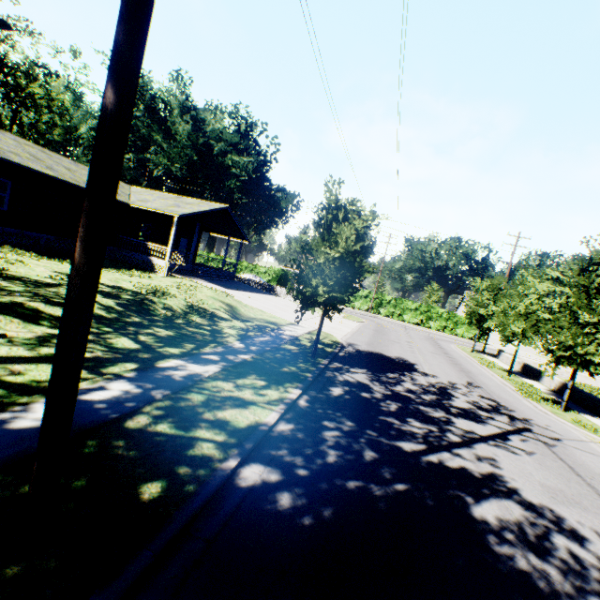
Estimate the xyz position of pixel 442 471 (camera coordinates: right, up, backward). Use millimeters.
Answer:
(2798, -3371, -5910)

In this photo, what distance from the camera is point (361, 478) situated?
504cm

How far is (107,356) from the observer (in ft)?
23.7

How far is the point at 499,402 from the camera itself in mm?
12266

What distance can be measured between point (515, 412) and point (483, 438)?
454cm

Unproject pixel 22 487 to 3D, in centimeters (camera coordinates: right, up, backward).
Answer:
(-298, -203, -323)

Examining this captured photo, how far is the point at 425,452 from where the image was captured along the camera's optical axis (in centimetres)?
650

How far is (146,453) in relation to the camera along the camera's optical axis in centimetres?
421

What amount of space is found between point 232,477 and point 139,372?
359 centimetres

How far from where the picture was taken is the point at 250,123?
6819cm

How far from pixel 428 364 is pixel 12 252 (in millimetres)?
21376

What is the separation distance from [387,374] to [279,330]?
223 inches

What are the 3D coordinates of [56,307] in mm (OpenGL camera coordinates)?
(-7083, -205, -8734)

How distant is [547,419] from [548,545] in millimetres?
9015

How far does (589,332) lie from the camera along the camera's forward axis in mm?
12484

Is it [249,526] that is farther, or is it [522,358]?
[522,358]

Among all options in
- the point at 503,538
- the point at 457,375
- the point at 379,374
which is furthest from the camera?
the point at 457,375

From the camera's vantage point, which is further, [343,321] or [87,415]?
[343,321]

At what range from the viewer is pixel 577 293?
1246cm

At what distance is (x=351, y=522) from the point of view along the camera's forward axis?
404 centimetres

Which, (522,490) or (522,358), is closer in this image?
(522,490)

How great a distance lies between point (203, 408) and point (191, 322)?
22.8 feet

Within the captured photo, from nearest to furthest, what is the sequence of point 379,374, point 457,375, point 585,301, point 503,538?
1. point 503,538
2. point 379,374
3. point 585,301
4. point 457,375
